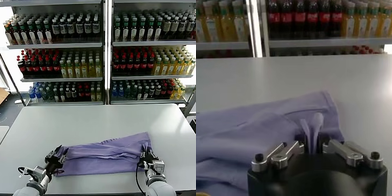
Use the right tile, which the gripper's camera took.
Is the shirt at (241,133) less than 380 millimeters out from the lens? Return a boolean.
true
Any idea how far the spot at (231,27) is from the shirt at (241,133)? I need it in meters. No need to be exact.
0.91 meters
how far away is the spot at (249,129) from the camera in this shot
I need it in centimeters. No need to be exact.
24 centimeters
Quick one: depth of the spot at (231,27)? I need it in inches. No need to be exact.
39 inches
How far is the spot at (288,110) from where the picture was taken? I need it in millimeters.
273 millimeters
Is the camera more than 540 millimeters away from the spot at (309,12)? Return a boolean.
true
